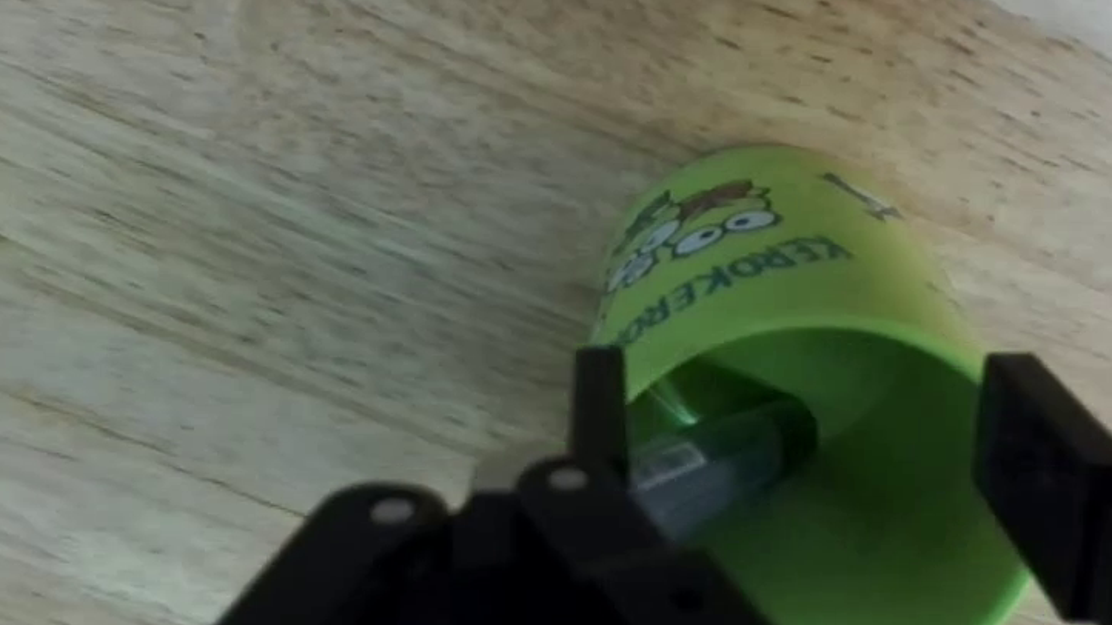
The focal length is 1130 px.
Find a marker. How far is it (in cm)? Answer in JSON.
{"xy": [726, 465], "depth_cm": 26.7}
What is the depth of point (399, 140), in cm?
27.4
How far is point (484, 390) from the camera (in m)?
0.30
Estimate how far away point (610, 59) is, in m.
0.26
